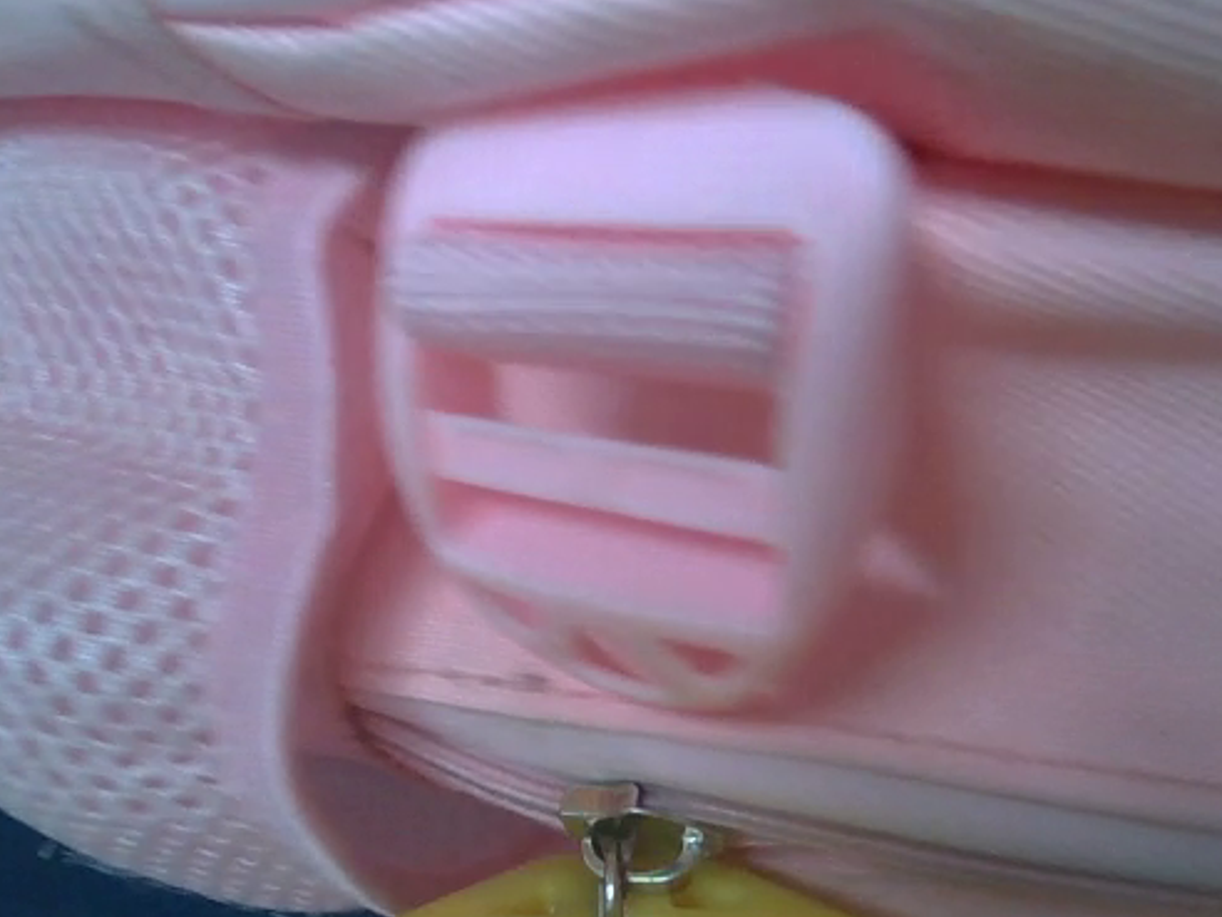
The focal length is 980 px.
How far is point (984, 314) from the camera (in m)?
0.06
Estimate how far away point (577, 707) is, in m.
0.07
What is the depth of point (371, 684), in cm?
8.1
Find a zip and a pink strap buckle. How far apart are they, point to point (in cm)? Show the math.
Zip: at (751, 836), depth: about 7.8 cm
Pink strap buckle: at (669, 582), depth: about 6.5 cm
Offset across the image: about 2.2 cm
Depth offset = 7.8 - 6.5 = 1.3 cm
Total distance = sqrt(offset across the image^2 + depth offset^2) = sqrt(2.2^2 + 1.3^2) = 2.6 cm
